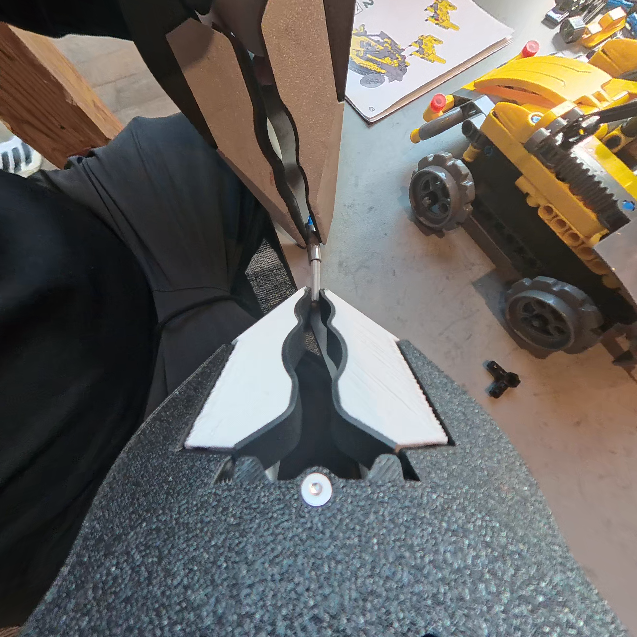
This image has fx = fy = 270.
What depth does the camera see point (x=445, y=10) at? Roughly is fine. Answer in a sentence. Point (x=445, y=10) sits 20 cm from the camera.
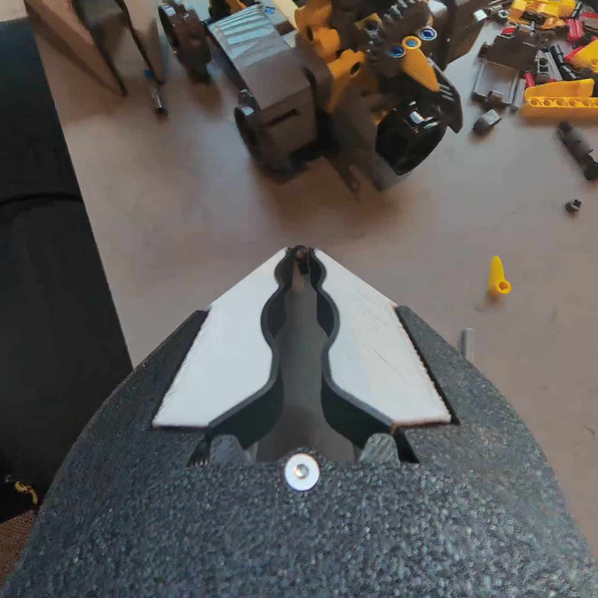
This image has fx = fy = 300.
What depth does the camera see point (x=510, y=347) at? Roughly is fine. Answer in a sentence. Point (x=510, y=347) sits 15 cm from the camera.
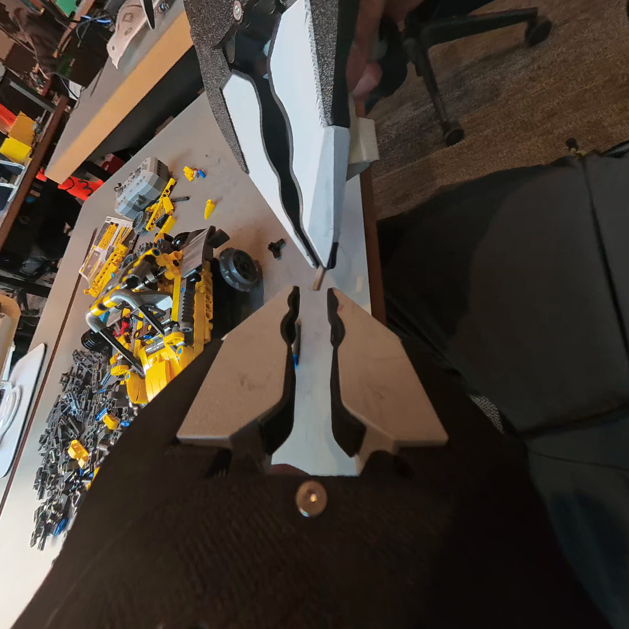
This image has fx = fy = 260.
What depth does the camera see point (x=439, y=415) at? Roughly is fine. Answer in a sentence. Point (x=439, y=415) sits 7 cm from the camera.
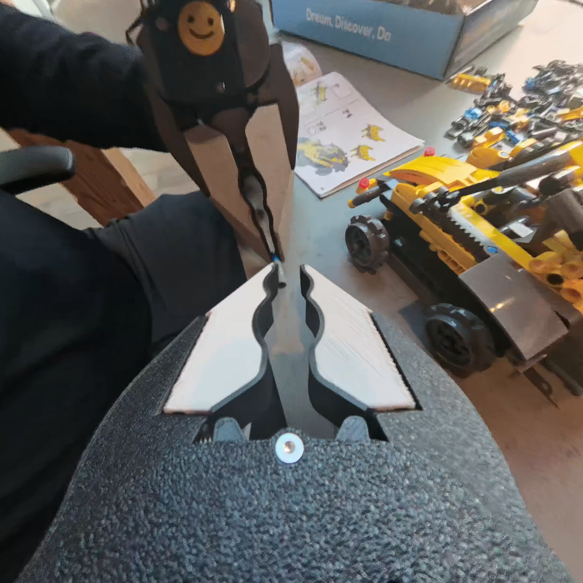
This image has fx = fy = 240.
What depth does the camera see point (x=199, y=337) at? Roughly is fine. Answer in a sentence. Point (x=199, y=337) sits 8 cm from the camera.
